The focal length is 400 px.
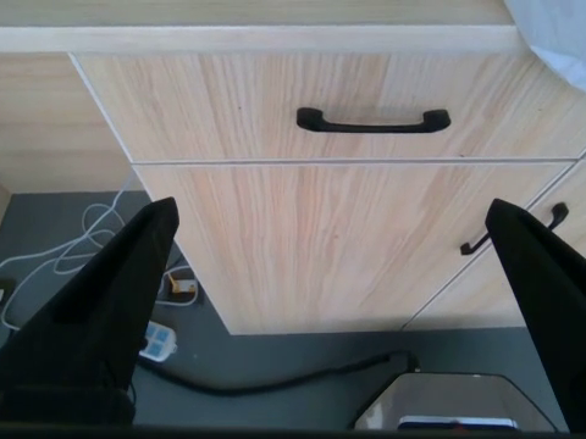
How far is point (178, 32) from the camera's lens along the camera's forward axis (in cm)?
26.5

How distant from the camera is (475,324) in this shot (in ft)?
3.214

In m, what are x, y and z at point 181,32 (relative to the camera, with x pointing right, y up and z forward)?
(-0.071, 0.120, 0.265)

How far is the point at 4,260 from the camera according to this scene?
3.559 ft

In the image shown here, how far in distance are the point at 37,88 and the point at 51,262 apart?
1.507 ft

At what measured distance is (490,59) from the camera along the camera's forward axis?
289mm

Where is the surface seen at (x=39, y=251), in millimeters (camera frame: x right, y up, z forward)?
(-665, -86, 1097)

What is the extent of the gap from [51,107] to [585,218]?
100.2 cm

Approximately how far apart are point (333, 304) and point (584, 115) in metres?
0.539

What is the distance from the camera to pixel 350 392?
0.963m

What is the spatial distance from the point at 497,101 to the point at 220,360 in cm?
86.7

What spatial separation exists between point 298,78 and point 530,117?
0.203 m

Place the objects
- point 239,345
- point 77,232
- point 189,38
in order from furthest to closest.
point 77,232, point 239,345, point 189,38

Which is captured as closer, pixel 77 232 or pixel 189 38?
pixel 189 38

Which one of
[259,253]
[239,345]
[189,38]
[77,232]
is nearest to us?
[189,38]

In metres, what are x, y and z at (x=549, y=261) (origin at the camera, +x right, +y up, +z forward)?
(0.064, -0.010, 0.098)

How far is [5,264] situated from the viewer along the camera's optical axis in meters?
1.082

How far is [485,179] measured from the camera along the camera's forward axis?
0.424 m

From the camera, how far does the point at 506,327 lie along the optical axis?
1.024 m

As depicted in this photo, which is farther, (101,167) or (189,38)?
(101,167)

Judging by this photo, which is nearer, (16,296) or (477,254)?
(477,254)

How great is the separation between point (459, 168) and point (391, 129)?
0.382 feet

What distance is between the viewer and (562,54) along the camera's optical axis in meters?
0.260
